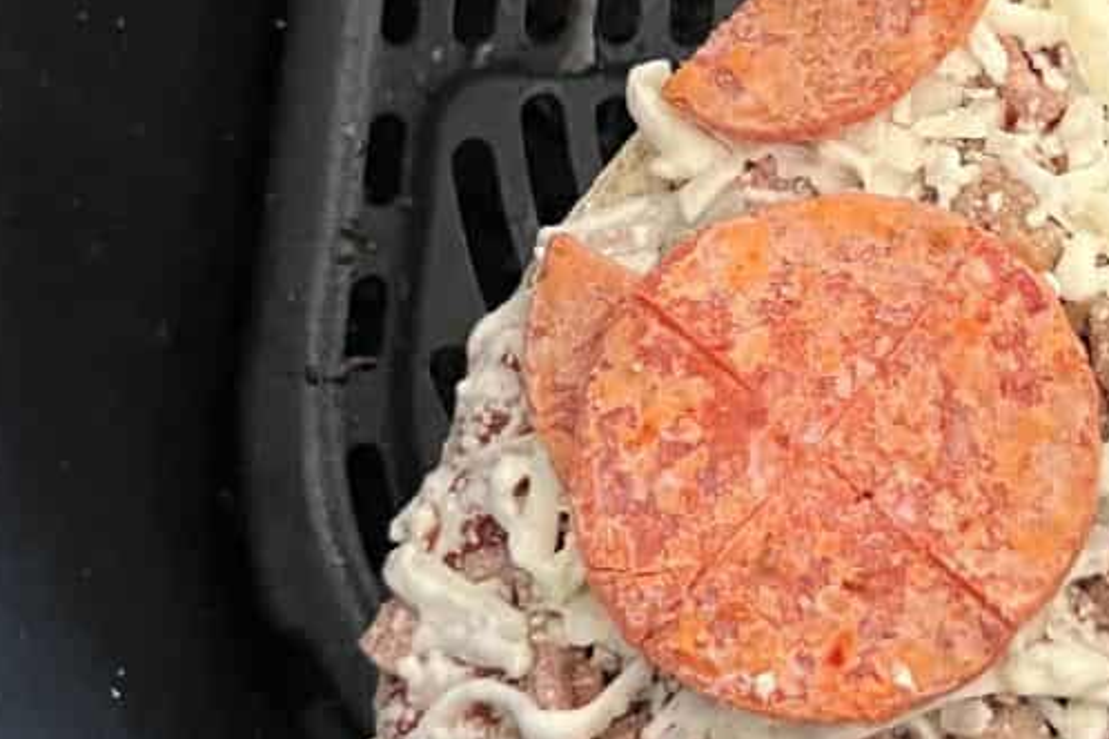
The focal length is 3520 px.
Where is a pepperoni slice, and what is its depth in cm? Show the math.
Location: (836, 459)
Edges: (635, 639), (1029, 272)
Size in the image = √((1029 − 635)² + (639 − 272)²) = 538 px
Physical size ≈ 5.0 cm
Depth = focal length × physical size ÷ size in the image = 3520 × 5.0 ÷ 538 = 32.7 cm
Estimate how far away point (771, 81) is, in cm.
34.0
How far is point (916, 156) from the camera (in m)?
0.337
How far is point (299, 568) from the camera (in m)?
0.366
